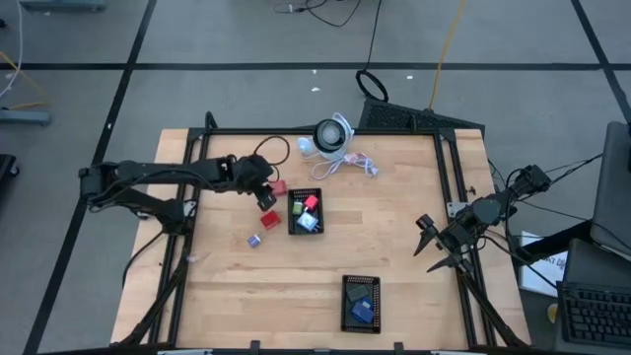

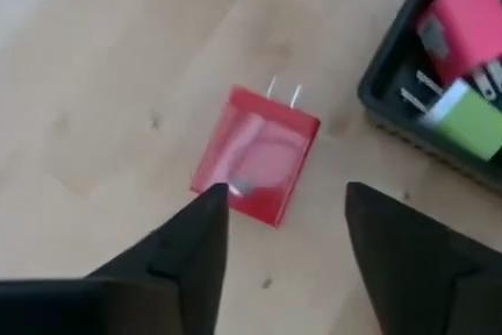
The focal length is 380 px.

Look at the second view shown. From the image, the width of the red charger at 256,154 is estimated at 4.5 centimetres.
